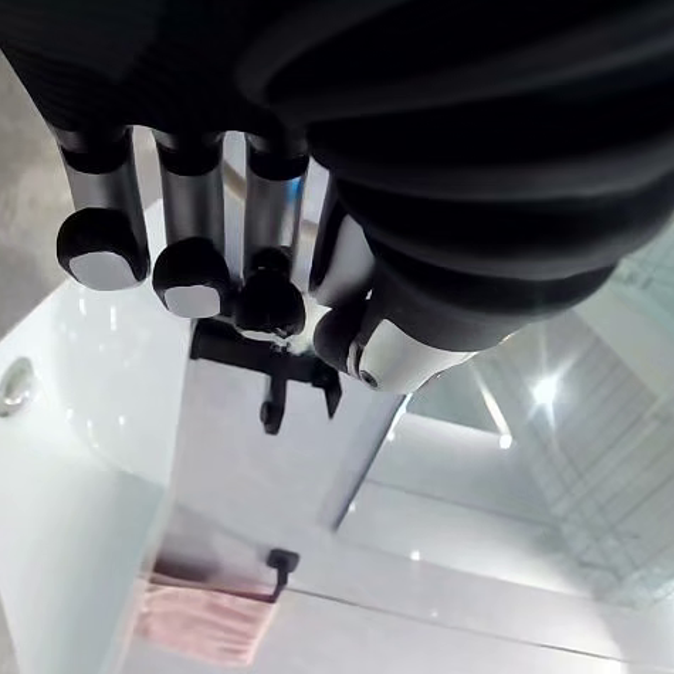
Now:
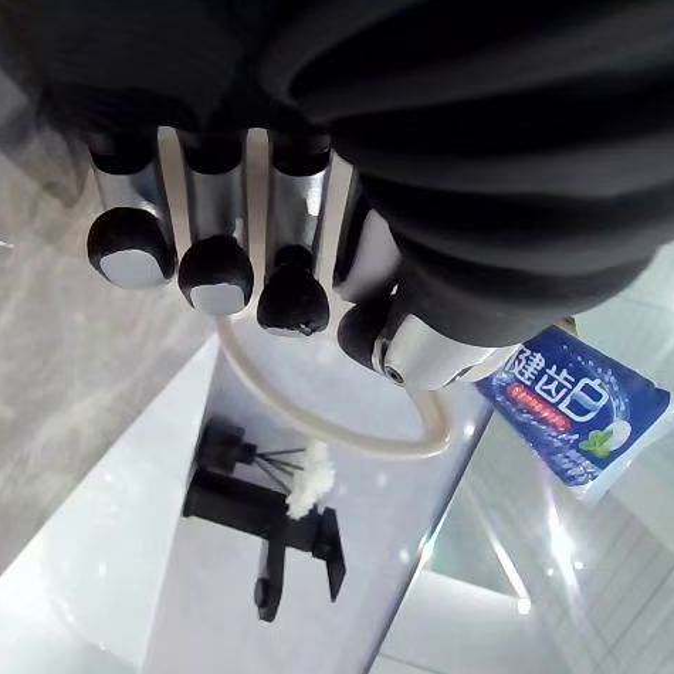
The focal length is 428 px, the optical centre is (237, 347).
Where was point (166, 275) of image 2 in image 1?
on the gripper
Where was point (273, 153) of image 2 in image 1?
moved
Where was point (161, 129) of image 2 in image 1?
moved
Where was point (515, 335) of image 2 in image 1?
on the gripper
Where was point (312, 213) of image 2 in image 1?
moved
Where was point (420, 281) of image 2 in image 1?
on the gripper
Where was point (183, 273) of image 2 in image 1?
on the gripper
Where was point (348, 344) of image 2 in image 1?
on the gripper
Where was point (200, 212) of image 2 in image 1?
moved
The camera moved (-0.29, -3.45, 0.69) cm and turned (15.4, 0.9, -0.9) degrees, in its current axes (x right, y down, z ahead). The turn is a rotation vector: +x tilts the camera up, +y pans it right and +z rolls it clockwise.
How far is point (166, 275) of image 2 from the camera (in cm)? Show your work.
In image 1: it moves with the camera, so can't triangulate
Depth: about 9.7 cm
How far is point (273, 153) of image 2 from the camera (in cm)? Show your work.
In image 1: it moved, so can't triangulate
Depth: about 9.0 cm
